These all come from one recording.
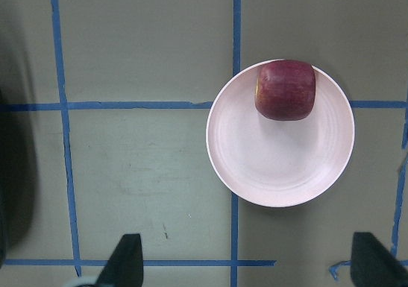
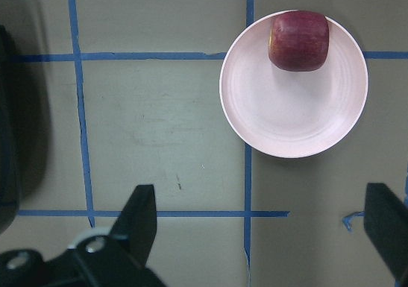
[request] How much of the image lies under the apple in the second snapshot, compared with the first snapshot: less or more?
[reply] more
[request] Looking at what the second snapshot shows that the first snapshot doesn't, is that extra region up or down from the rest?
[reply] down
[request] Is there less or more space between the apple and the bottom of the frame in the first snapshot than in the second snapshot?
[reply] less
